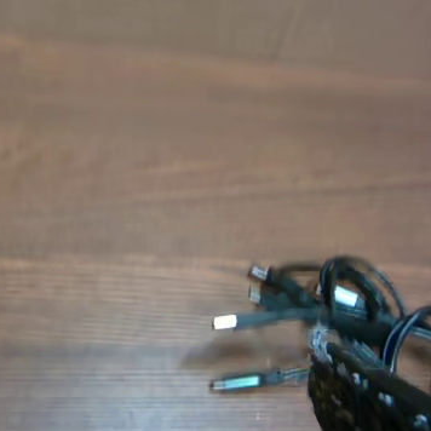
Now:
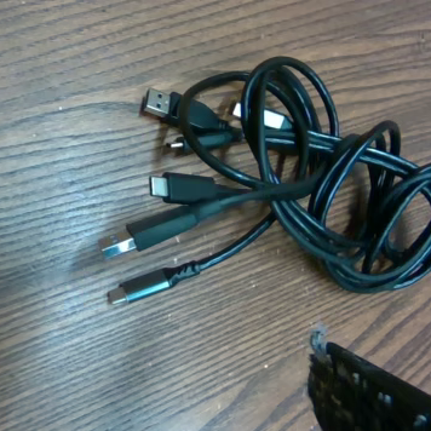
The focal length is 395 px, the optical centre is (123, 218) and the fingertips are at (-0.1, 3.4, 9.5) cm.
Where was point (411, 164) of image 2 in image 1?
out of view
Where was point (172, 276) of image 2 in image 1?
[263, 378]
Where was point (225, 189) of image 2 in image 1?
[302, 308]
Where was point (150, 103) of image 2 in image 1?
[254, 271]
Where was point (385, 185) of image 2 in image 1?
out of view
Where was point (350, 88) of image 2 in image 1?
[423, 299]
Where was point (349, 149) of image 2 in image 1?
[405, 318]
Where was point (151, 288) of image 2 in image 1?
[245, 381]
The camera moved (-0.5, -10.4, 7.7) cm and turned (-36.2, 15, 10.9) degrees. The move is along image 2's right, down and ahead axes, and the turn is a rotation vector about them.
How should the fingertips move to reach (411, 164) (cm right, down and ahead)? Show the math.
In image 1: out of view, so can't triangulate
Depth ~ 21.2 cm
Right of the camera ~ 15.6 cm
Down from the camera ~ -3.0 cm
Offset = (right, down, depth) - fingertips = (15.6, -3.0, 21.2) - (-0.1, 3.4, 9.5) = (15.7, -6.4, 11.7) cm
Is that point where the fingertips would close? no
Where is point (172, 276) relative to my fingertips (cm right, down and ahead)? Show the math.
In image 1: (263, 378)
Lens distortion: small
Without the rotation = (263, 378) rotated by (36.2, -15, -10.9) degrees = (151, 99)
Disparity in y = 99 - 276 = -177 px
Pixels from centre = 99 - 218 = -119 px
Depth = (focal length * move down - pixels from centre * move ahead) / disparity = (395 * (-10.4) - (-119) * 7.7) / (-177) = (-4108 - (-916.3)) / (-177) = -3191.7 / (-177) = 18.0 cm
Right of the camera = (x - centre x) * depth / focal length = (172 - 123) * 18.0 / 395 = 2.2 cm
Down from the camera = (y - centre y) * depth / focal length = (276 - 218) * 18.0 / 395 = 2.6 cm
Offset = (right, down, depth) - fingertips = (2.2, 2.6, 18.0) - (-0.1, 3.4, 9.5) = (2.3, -0.8, 8.5) cm
Is that point where the fingertips would close? no
